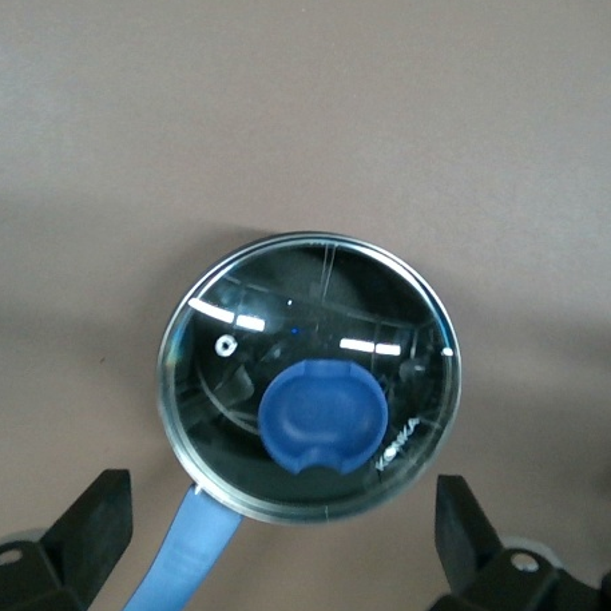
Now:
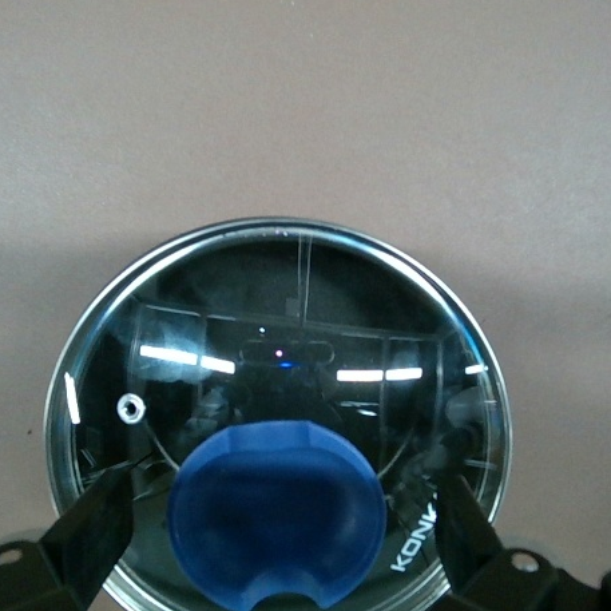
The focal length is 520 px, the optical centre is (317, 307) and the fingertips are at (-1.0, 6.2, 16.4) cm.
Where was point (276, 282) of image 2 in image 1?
[305, 272]
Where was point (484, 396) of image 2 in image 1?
[446, 368]
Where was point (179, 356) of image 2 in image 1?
[249, 316]
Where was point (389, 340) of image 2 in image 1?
[381, 323]
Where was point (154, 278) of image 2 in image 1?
[237, 266]
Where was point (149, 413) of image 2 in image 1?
[236, 350]
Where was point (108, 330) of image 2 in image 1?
[212, 294]
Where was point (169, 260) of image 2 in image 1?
[247, 256]
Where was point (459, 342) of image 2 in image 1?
[434, 331]
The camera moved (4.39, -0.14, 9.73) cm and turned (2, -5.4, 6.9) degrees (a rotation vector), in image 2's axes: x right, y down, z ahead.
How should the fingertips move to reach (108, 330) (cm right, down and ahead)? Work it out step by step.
Same point in image 1: (212, 294)
Lens distortion: small
Without the rotation = (212, 294) rotated by (-2, 5.4, -6.9) degrees = (262, 322)
Parallax in x = 262 - 108 = 154 px
Pixels from centre = 262 - 317 = -55 px
Depth = (focal length * move right - pixels from centre * move ahead) / parallax = (520 * 4.39 - (-55) * 9.73) / 154 = (2282.8 - (-535.15)) / 154 = 2817.95 / 154 = 18.3 cm
Right of the camera = (x - centre x) * depth / focal length = (108 - 317) * 18.3 / 520 = -7.4 cm
Down from the camera = (y - centre y) * depth / focal length = (330 - 307) * 18.3 / 520 = 0.8 cm
Offset = (right, down, depth) - fingertips = (-7.4, 0.8, 18.3) - (-1.0, 6.2, 16.4) = (-6.4, -5.4, 1.9) cm
Would closing now pinch that exact spot? no
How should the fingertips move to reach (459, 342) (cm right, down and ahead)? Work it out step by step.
Same point in image 1: (434, 331)
Lens distortion: small
Without the rotation = (434, 331) rotated by (-2, 5.4, -6.9) degrees = (490, 332)
Parallax in x = 490 - 459 = 31 px
Pixels from centre = 490 - 317 = 173 px
Depth = (focal length * move right - pixels from centre * move ahead) / parallax = (520 * 4.39 - 173 * 9.73) / 31 = (2282.8 - 1683.29) / 31 = 599.51 / 31 = 19.3 cm
Right of the camera = (x - centre x) * depth / focal length = (459 - 317) * 19.3 / 520 = 5.3 cm
Down from the camera = (y - centre y) * depth / focal length = (342 - 307) * 19.3 / 520 = 1.3 cm
Offset = (right, down, depth) - fingertips = (5.3, 1.3, 19.3) - (-1.0, 6.2, 16.4) = (6.3, -4.9, 2.9) cm
Would closing now pinch that exact spot? no
